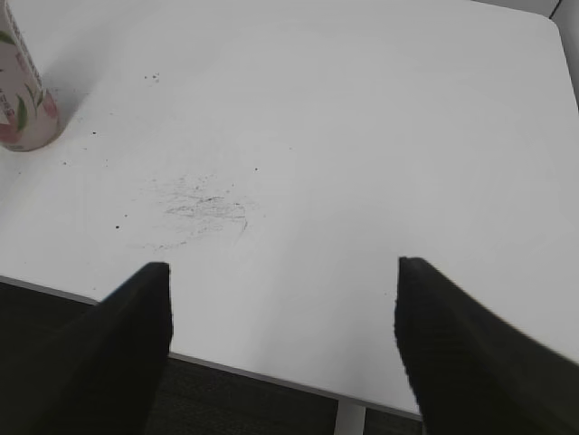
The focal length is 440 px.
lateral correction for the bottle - Left.
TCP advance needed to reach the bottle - 30.8 centimeters.
